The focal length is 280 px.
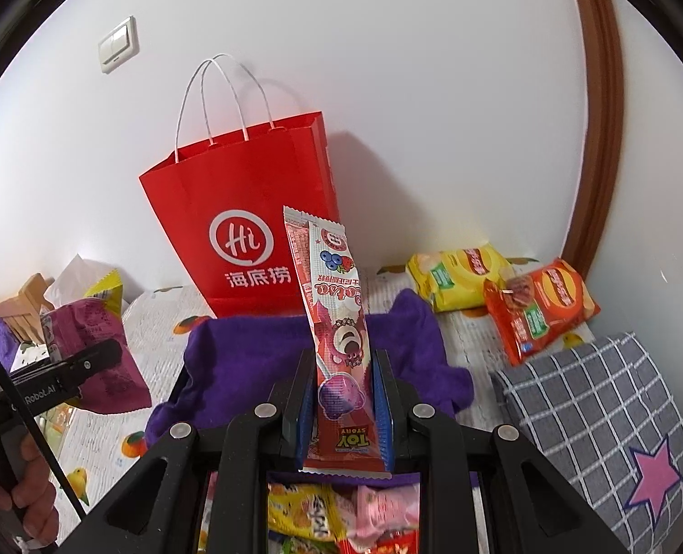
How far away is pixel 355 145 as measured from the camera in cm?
37.6

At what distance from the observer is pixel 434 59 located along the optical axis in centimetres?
28.4

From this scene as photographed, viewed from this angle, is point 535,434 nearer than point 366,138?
Yes

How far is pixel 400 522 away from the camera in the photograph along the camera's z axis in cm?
16.5

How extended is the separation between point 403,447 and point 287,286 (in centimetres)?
33.2

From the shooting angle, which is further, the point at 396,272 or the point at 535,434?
the point at 396,272

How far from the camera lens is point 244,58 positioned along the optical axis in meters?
0.285

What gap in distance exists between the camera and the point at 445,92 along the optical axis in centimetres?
31.5

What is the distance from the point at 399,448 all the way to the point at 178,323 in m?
0.500

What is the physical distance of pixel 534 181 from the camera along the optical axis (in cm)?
38.6

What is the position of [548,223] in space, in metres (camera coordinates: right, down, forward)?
(0.407, -0.110, 0.433)

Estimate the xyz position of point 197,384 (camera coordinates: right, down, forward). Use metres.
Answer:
(-0.194, 0.143, 0.319)

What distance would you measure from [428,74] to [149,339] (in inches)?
24.87

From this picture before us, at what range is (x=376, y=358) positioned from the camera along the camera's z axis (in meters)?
0.102

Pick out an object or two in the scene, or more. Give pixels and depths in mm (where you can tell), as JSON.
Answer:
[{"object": "slim lollipop packet", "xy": [335, 322], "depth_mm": 103}, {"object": "wall switch", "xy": [117, 46]}]

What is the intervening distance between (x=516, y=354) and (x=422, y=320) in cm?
13.3

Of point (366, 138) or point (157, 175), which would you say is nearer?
point (157, 175)

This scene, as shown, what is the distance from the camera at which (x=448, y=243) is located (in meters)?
0.474
